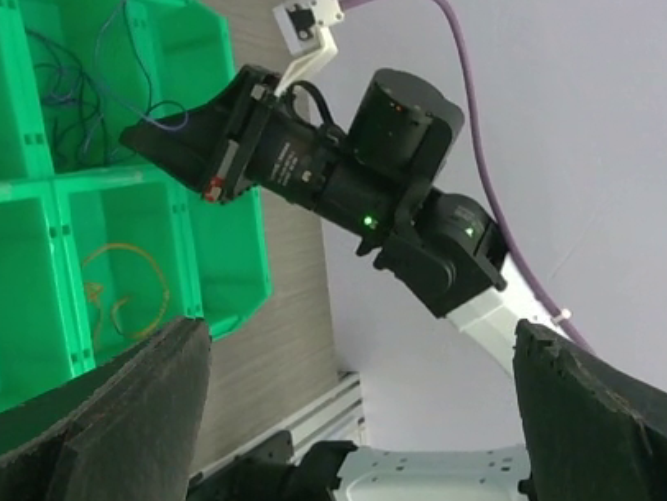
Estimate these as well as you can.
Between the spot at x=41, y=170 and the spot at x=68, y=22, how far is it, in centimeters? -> 17.1 centimeters
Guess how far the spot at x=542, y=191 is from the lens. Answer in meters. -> 0.837 meters
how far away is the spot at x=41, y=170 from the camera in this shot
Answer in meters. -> 0.444 meters
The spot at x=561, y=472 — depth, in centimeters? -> 10.9 centimeters
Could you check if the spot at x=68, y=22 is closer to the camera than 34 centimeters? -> no
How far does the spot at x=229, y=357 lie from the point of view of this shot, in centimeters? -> 73.4 centimeters
